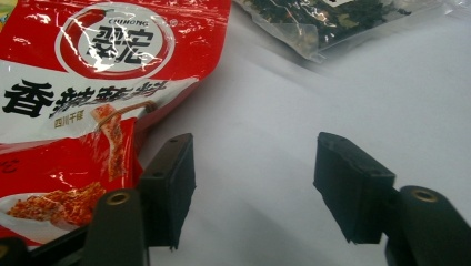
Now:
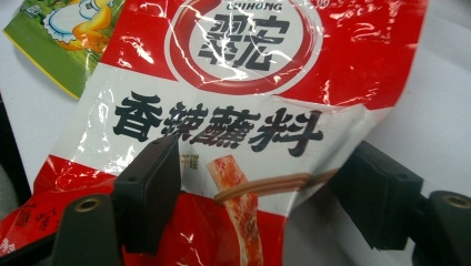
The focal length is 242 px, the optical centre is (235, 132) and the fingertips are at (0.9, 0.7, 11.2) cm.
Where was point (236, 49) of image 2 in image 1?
[116, 50]
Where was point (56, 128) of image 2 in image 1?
out of view
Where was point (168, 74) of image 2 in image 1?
[59, 67]
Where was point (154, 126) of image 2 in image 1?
[46, 106]
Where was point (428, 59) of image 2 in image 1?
[245, 62]
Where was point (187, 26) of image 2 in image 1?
[75, 33]
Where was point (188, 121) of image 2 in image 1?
[78, 99]
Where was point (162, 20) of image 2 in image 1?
[53, 27]
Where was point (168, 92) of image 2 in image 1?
[59, 80]
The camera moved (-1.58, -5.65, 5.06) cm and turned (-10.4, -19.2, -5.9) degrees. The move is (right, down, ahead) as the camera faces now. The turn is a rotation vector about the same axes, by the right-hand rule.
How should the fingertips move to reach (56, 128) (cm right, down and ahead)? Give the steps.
Match in image 1: out of view, so can't triangulate
Estimated depth ≈ 15.5 cm
Right of the camera = (x − centre x) × depth ÷ focal length = (56 − 235) × 15.5 ÷ 242 = -11.5 cm
Down from the camera = (y − centre y) × depth ÷ focal length = (128 − 132) × 15.5 ÷ 242 = -0.3 cm
From the fingertips = (right, down, depth) − fingertips = (-11.5, -0.3, 15.5) − (0.9, 0.7, 11.2) = (-12.4, -1.0, 4.3) cm
If I closed now, would that point be between the fingertips? no
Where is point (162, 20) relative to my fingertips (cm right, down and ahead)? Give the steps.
Match in image 1: (53, 27)
Lens distortion: small
Corrected for the turn = (53, 27) rotated by (10.4, 19.2, 5.9) degrees = (159, -21)
Shift in y = -21 − 20 = -41 px
Pixels from centre = -21 − 132 = -153 px
Depth = (focal length × move down − pixels from centre × move ahead) ÷ shift = (242 × (-5.65) − (-153) × 5.06) ÷ (-41) = (-1367.3 − (-774.18)) ÷ (-41) = -593.12 ÷ (-41) = 14.5 cm
Right of the camera = (x − centre x) × depth ÷ focal length = (162 − 235) × 14.5 ÷ 242 = -4.4 cm
Down from the camera = (y − centre y) × depth ÷ focal length = (20 − 132) × 14.5 ÷ 242 = -6.7 cm
From the fingertips = (right, down, depth) − fingertips = (-4.4, -6.7, 14.5) − (0.9, 0.7, 11.2) = (-5.3, -7.4, 3.3) cm
If I closed now, would that point be between the fingertips? no
